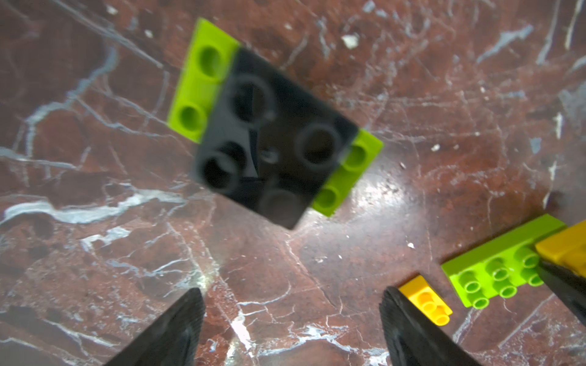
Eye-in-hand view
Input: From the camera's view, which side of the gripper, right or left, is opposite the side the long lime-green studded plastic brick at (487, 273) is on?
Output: Left
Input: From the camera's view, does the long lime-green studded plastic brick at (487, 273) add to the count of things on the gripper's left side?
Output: No
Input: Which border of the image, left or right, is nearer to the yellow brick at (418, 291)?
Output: Right
